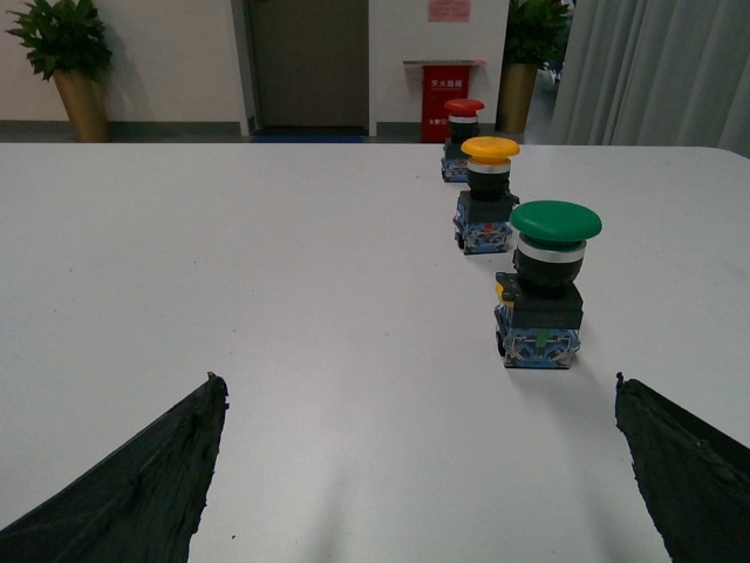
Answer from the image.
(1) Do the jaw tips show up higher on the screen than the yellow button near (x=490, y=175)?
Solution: No.
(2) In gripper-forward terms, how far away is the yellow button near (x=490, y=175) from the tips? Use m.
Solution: 0.232m.
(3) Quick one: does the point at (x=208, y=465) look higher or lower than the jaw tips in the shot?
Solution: The point at (x=208, y=465) is lower in the shot.
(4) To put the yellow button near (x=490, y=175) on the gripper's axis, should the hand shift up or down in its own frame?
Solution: For pointing at the yellow button near (x=490, y=175), the required vertical shift in gripper coordinates is down.
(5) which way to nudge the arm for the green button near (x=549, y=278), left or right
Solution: Right, judging by the image.
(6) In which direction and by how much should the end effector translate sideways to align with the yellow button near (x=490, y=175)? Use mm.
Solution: 68mm right to line up with the yellow button near (x=490, y=175).
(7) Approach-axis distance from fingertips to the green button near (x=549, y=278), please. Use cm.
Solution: 10.6cm ahead.
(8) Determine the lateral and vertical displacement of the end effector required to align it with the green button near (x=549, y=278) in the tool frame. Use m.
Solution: In the tool frame, pointing the fingers straight at the green button near (x=549, y=278) calls for a shift of 0.069m right and 0.031m down.
